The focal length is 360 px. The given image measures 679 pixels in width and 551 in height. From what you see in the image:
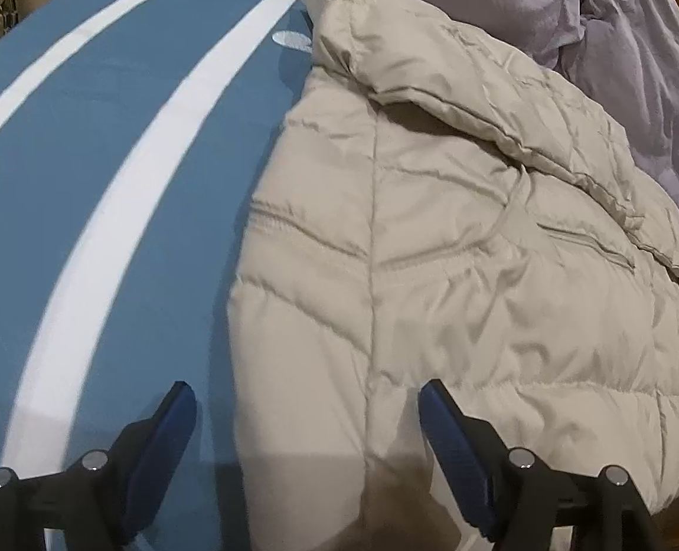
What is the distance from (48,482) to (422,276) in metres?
0.139

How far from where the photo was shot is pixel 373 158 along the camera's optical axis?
0.172 metres

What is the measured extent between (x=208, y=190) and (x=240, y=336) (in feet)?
0.263

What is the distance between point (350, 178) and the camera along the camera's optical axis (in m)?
0.158

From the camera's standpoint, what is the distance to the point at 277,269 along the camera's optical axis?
4.95 inches

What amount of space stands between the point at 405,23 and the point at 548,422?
0.244 metres

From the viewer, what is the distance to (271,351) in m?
0.110

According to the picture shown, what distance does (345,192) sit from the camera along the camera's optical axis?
15.2cm

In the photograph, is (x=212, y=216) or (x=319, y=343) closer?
(x=319, y=343)

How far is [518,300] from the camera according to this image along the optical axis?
147mm

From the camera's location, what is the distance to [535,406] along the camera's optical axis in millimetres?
134

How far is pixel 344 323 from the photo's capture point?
119 millimetres

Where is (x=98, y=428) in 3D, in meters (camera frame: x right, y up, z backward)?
(-0.086, -0.055, -0.101)

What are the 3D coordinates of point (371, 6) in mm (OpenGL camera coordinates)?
(27, 192, -206)

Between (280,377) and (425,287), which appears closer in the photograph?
(280,377)

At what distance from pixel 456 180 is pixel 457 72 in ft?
0.242

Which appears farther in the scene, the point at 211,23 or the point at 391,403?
the point at 211,23

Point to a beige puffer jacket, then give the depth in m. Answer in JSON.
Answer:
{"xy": [459, 263], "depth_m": 0.147}
